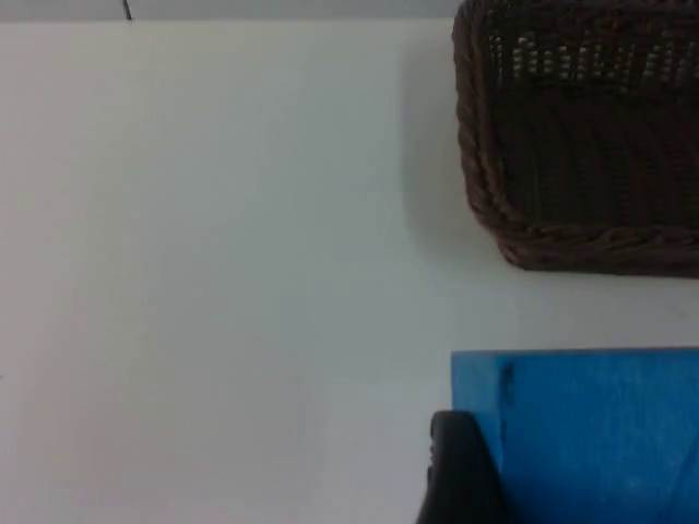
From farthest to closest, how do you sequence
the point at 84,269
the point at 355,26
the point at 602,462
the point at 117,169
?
the point at 355,26, the point at 117,169, the point at 84,269, the point at 602,462

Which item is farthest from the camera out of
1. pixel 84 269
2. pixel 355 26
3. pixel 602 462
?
pixel 355 26

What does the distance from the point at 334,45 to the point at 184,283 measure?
0.721 ft

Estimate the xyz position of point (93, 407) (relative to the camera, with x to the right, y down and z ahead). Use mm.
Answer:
(-138, 71, 359)

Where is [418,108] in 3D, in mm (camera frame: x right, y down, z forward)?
(46, -117, 473)

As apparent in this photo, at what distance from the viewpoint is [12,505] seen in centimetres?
33.3

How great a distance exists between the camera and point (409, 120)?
1.533 feet

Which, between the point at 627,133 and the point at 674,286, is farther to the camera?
the point at 627,133

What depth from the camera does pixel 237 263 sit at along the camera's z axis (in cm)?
40.6

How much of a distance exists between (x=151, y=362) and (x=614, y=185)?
0.985 feet

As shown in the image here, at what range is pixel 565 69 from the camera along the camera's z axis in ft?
1.491

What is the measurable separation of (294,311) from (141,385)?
0.306 ft

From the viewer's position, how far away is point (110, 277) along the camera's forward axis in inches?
15.62

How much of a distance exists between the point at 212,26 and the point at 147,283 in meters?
0.217

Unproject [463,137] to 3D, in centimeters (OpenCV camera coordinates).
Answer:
(6.1, -7.6, 37.0)

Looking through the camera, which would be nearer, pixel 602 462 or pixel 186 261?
pixel 602 462

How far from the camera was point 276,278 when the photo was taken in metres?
0.402

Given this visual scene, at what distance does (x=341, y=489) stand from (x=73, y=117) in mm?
302

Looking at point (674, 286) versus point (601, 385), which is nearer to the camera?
point (601, 385)

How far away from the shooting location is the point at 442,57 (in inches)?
19.61

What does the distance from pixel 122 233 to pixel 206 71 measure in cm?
14.2

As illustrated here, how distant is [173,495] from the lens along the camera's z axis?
340 millimetres

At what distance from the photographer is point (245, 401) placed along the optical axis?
36.5 cm
